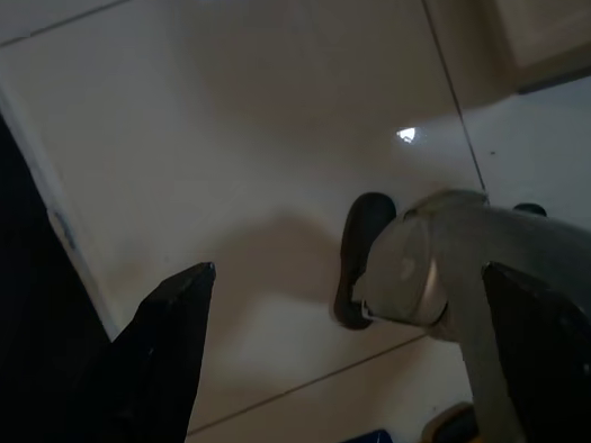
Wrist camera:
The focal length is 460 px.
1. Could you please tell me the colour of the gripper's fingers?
They are black.
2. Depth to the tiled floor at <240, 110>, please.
Approximately 612 mm
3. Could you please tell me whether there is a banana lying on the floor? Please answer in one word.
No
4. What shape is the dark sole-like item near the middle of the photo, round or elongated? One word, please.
Elongated
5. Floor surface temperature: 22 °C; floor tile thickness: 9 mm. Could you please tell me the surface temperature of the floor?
The surface temperature of the floor is 22 °C.
